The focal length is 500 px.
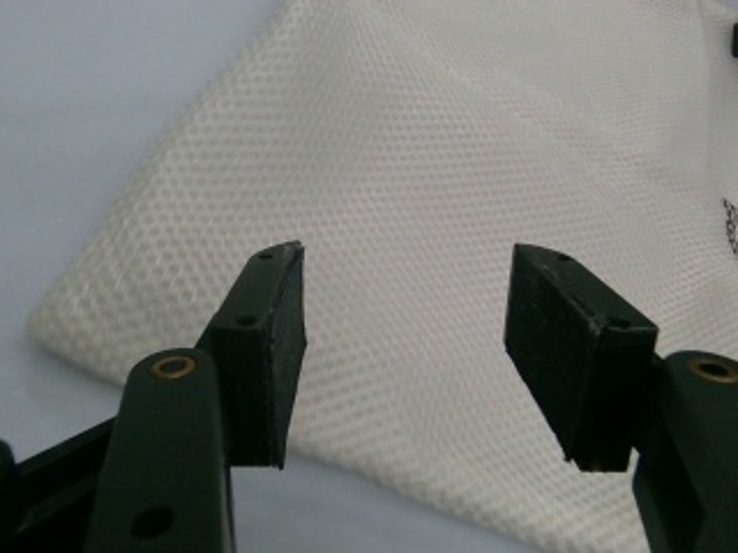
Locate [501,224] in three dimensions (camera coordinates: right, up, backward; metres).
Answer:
(0.059, 0.023, -0.223)

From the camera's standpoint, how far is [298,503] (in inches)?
6.00

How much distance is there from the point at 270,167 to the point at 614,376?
151 mm

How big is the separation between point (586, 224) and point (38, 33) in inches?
9.68

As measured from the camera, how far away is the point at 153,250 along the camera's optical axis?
0.17 metres

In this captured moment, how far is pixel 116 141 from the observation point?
0.18 meters

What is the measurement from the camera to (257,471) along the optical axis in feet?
0.50

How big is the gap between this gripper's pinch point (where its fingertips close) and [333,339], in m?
0.07

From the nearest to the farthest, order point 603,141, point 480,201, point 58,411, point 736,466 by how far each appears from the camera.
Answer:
point 736,466 → point 58,411 → point 480,201 → point 603,141

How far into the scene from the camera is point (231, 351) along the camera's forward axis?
75 mm

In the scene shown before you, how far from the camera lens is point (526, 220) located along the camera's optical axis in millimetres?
231

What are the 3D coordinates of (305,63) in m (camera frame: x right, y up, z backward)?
(-0.028, 0.095, -0.221)

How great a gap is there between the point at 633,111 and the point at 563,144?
0.07 meters

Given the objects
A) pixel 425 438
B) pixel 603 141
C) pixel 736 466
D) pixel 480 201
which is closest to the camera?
pixel 736 466

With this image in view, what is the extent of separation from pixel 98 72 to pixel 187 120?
37mm

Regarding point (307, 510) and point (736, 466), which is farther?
point (307, 510)

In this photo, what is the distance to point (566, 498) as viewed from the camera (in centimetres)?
18.4

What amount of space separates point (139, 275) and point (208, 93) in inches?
3.26

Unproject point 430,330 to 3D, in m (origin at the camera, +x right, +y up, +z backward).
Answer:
(0.023, -0.021, -0.190)

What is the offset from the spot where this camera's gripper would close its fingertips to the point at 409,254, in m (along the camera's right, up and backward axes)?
(0.009, 0.011, -0.088)

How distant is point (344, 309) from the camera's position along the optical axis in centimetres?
18.2

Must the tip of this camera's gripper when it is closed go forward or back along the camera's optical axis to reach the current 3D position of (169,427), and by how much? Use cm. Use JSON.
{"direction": "back", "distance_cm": 5.3}

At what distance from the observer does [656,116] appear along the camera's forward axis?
0.987 ft

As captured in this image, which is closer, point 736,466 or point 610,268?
point 736,466

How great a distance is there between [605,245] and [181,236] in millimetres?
192

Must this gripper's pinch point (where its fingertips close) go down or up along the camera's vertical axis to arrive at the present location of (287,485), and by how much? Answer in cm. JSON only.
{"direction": "down", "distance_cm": 6.2}

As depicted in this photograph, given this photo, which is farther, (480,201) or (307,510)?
(480,201)
